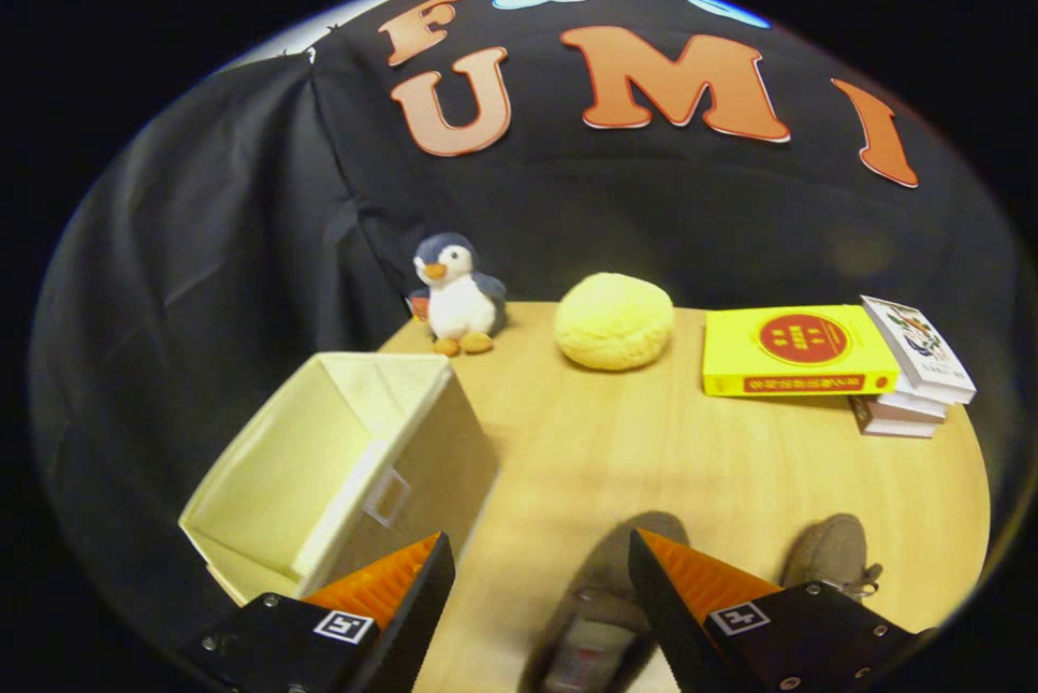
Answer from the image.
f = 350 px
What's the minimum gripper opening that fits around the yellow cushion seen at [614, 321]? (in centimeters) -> ~15.9 cm.
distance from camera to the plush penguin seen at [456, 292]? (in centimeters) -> ~51.9 cm.
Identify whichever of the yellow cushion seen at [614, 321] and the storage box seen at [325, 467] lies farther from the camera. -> The yellow cushion.
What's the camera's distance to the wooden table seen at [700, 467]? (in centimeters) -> ~33.0 cm.
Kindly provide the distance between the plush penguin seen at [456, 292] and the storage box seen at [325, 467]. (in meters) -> ~0.349 m.
